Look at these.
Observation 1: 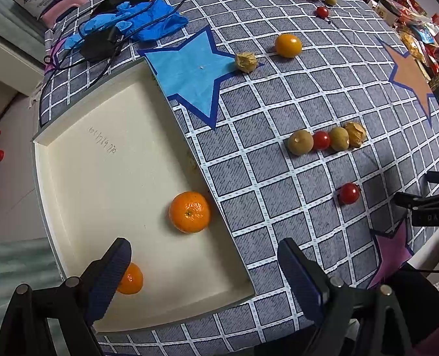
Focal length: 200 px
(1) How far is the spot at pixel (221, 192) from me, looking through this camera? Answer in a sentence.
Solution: The estimated depth of the spot at pixel (221, 192) from the camera is 20.5 cm.
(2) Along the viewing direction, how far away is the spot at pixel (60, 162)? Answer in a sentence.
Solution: The camera sees the spot at pixel (60, 162) at a depth of 21.6 cm.
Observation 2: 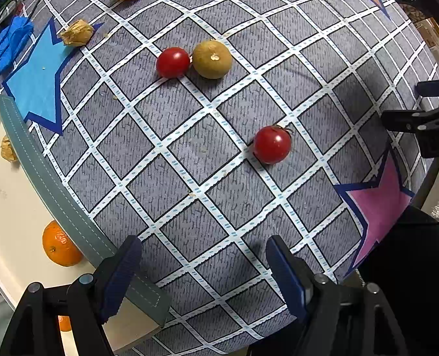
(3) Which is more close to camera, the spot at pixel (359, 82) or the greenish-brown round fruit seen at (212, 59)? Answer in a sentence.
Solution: Of the spot at pixel (359, 82) and the greenish-brown round fruit seen at (212, 59), the shallower in depth is the greenish-brown round fruit seen at (212, 59).
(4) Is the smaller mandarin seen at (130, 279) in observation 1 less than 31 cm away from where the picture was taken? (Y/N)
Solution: Y
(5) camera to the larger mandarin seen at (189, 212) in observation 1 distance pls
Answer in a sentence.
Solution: The distance from the camera to the larger mandarin seen at (189, 212) in observation 1 is 17.1 cm.
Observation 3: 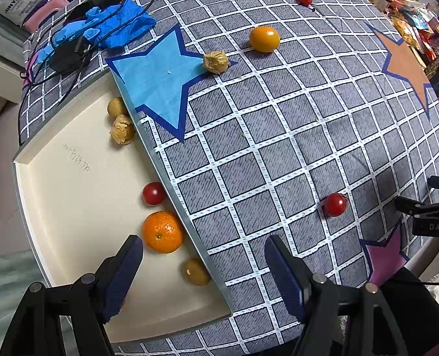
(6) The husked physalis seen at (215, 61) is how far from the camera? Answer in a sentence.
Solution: The camera is separated from the husked physalis seen at (215, 61) by 17.2 cm.
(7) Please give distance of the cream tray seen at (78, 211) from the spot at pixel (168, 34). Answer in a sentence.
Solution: In the real scene, the cream tray seen at (78, 211) and the spot at pixel (168, 34) are separated by 24.6 cm, point to point.
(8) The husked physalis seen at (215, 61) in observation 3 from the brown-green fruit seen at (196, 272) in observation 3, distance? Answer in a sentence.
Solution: Going straight from the husked physalis seen at (215, 61) in observation 3 to the brown-green fruit seen at (196, 272) in observation 3 covers 19.7 cm.
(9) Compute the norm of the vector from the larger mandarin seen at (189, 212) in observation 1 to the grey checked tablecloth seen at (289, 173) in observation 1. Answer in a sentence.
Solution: Measured in 3D, the distance from the larger mandarin seen at (189, 212) in observation 1 to the grey checked tablecloth seen at (289, 173) in observation 1 is 11.1 cm.
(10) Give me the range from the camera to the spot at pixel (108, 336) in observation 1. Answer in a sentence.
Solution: Relative to the camera, the spot at pixel (108, 336) in observation 1 sits at a depth of 18.3 cm.
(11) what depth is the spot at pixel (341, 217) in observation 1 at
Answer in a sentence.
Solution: From the lens, the spot at pixel (341, 217) in observation 1 is about 19.3 cm away.
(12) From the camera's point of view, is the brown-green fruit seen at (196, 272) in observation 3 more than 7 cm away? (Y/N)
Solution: Y
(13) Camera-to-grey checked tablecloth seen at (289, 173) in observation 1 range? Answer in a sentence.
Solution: The grey checked tablecloth seen at (289, 173) in observation 1 appears at a camera distance of 20.3 cm.
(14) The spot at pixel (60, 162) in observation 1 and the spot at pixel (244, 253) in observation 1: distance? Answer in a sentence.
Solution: The 3D distance between the spot at pixel (60, 162) in observation 1 and the spot at pixel (244, 253) in observation 1 comes to 27.4 cm.
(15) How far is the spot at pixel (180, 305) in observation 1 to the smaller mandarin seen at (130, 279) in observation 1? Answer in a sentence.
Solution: The estimated distance from the smaller mandarin seen at (130, 279) in observation 1 to the spot at pixel (180, 305) in observation 1 is 6.5 cm.
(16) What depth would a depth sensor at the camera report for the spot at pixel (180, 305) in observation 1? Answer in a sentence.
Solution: Seen from the camera, the spot at pixel (180, 305) in observation 1 lies at a depth of 18.7 cm.
